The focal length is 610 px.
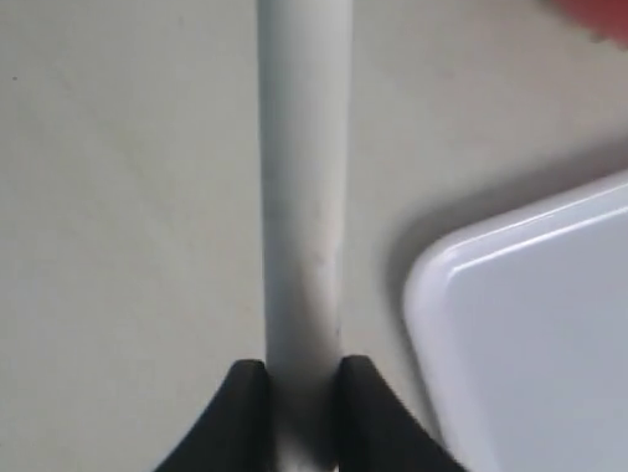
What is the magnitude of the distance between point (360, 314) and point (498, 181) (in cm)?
8.5

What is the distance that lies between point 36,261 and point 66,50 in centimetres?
10.0

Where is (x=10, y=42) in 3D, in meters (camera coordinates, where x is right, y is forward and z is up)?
(-0.142, 0.284, 0.090)

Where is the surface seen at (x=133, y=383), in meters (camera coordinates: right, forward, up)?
(-0.087, 0.293, -0.071)

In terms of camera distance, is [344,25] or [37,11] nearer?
[344,25]

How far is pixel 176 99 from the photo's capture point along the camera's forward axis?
11.08 inches

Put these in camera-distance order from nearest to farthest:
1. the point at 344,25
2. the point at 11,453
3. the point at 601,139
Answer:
1. the point at 344,25
2. the point at 601,139
3. the point at 11,453

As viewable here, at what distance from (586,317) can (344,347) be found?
0.11 m

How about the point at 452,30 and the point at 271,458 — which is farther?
the point at 452,30

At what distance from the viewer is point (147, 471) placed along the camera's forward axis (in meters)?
0.30

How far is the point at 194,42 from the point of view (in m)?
0.28

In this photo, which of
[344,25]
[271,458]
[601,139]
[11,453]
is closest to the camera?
[344,25]

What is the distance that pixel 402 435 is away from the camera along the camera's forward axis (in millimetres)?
87

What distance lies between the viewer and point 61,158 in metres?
0.29

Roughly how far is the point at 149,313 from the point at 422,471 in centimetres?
23.1

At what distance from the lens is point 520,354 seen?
0.28 metres

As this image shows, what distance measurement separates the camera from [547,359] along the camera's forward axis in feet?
0.91

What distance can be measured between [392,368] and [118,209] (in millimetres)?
149

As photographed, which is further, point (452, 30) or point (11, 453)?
point (11, 453)

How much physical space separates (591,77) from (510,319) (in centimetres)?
11.0

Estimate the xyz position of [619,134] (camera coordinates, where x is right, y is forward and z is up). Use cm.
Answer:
(13.1, 26.9, 4.3)

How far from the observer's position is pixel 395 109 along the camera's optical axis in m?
0.28

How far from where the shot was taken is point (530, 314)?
276 mm
